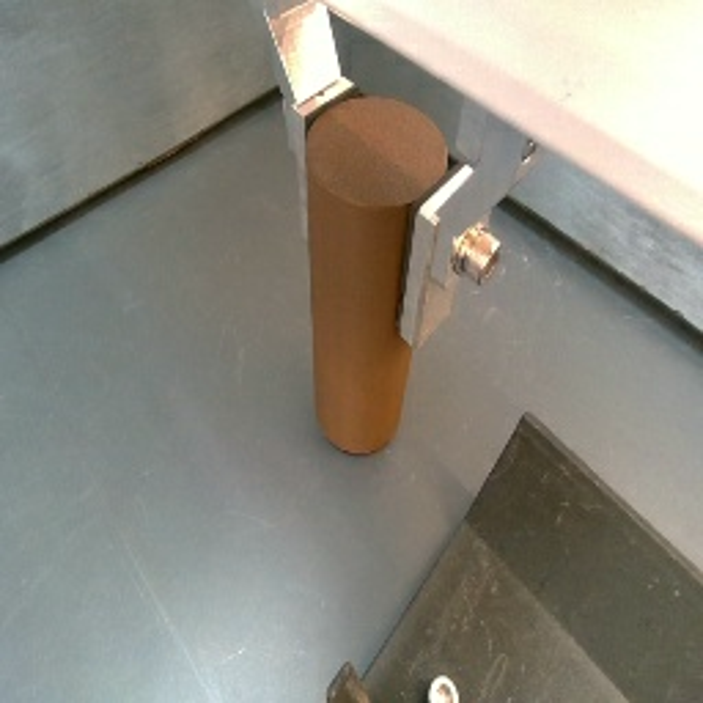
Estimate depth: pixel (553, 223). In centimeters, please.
about 25 cm
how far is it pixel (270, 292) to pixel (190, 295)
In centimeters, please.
about 4 cm
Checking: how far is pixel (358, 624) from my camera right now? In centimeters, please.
about 16 cm
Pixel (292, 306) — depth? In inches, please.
about 9 in
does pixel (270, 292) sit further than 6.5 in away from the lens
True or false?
true
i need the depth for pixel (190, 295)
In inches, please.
about 9 in
